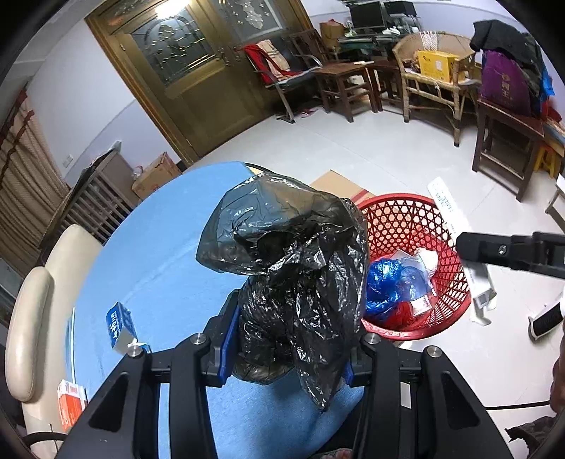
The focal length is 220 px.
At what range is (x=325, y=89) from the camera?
5.489 ft

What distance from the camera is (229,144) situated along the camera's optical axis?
2.29 meters

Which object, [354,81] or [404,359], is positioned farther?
[354,81]

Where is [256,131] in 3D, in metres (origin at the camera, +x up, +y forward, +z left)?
(1.267, 2.237, 0.284)

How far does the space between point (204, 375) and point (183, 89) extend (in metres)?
2.64

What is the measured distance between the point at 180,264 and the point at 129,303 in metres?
0.17

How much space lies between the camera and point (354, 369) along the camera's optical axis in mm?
65

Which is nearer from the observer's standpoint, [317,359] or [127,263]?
[317,359]

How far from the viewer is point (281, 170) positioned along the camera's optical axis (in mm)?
1553

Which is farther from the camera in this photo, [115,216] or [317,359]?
[115,216]

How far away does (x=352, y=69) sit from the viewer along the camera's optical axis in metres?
1.28

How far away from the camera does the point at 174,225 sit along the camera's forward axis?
0.48 metres

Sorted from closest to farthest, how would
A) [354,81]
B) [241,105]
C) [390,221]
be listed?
[390,221] < [354,81] < [241,105]

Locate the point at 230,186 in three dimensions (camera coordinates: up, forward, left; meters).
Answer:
(0.125, 0.467, 0.113)

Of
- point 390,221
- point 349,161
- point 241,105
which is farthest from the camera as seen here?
point 241,105

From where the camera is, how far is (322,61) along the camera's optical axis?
6.098 ft

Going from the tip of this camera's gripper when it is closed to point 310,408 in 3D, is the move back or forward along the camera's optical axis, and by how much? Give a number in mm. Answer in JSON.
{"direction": "forward", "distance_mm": 44}

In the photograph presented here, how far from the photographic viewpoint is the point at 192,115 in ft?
6.65

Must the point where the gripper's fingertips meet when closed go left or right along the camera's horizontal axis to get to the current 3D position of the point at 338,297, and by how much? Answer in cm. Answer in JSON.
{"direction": "right", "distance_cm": 2.2}

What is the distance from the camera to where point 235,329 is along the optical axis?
8.8cm

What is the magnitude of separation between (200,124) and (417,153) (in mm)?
2233

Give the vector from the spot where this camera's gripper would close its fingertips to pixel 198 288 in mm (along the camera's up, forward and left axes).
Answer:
(-39, 197, 133)

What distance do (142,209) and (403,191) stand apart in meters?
1.22

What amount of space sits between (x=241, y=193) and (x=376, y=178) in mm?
1264

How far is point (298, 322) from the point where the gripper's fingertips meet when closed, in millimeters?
46

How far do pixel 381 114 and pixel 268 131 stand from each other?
1.17m

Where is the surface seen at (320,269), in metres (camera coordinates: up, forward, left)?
(-0.010, 0.083, -0.015)
